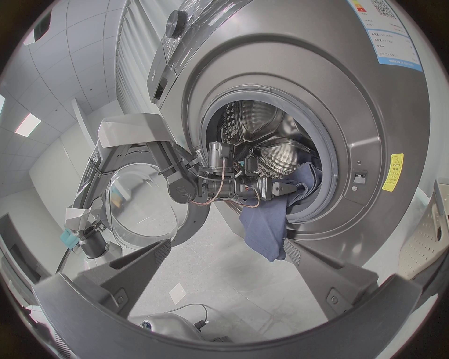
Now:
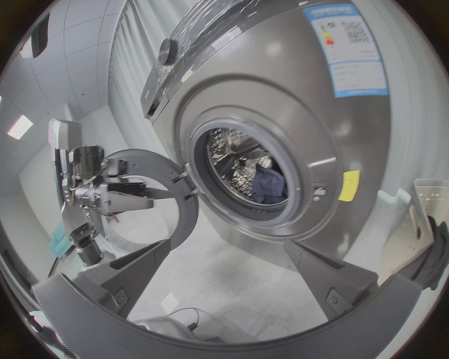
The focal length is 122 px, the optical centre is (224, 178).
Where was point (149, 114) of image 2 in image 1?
[155, 98]
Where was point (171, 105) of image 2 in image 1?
[180, 82]
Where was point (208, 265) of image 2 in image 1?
[218, 260]
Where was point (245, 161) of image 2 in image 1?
[260, 150]
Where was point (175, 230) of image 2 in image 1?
[184, 223]
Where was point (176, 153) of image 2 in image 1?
[186, 138]
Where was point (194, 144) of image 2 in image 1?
[206, 125]
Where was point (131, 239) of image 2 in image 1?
[138, 230]
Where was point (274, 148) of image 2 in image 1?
[307, 122]
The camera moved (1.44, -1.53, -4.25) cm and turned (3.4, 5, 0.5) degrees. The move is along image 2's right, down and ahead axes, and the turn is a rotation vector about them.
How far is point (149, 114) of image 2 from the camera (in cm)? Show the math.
Match in image 1: (155, 98)
Lens distortion: too large to triangulate
Estimated depth ≈ 35.6 cm
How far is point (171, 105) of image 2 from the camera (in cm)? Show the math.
Match in image 1: (180, 82)
Lens distortion: too large to triangulate
Estimated depth ≈ 26.2 cm
